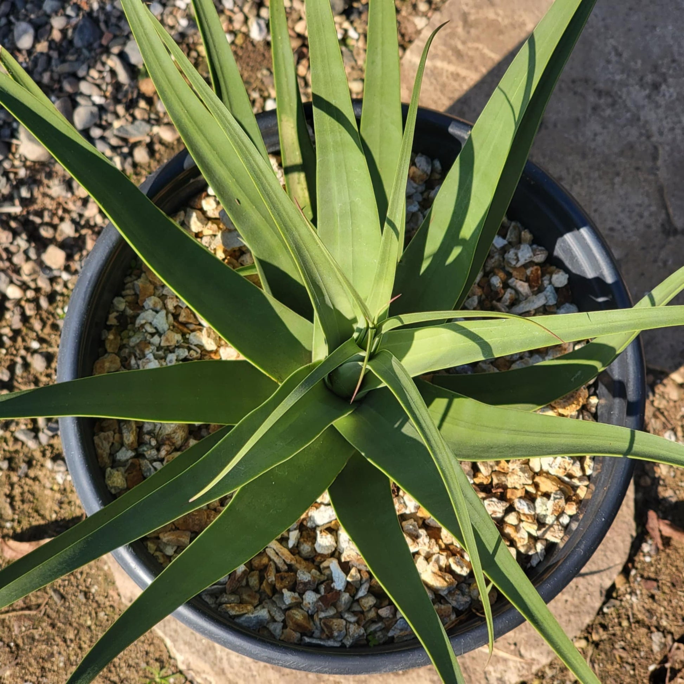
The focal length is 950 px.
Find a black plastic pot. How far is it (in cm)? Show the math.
Pixel: (587, 291)
Edge pixels: (62, 435), (640, 369)
Apparent size = √((640 − 62)² + (435 − 369)²) = 582 px
Actual size ≈ 36.1 cm
Depth = focal length × actual size ÷ apparent size = 950 × 36.1 ÷ 582 = 58.9 cm
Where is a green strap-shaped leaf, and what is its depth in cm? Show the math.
Pixel: (217, 156)
Edge pixels: (133, 0), (305, 315)
Apparent size = √((305 − 133)² + (315 − 0)²) = 359 px
Actual size ≈ 19.5 cm
Depth = focal length × actual size ÷ apparent size = 950 × 19.5 ÷ 359 = 51.6 cm
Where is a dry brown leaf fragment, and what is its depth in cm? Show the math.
Pixel: (654, 529)
Edge pixels: (649, 510), (659, 550)
Apparent size = √((659 − 649)² + (550 − 510)²) = 41 px
Actual size ≈ 3.2 cm
Depth = focal length × actual size ÷ apparent size = 950 × 3.2 ÷ 41 = 74.1 cm
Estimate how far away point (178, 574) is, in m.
0.48
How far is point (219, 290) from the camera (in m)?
0.52
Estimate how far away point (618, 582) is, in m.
0.73
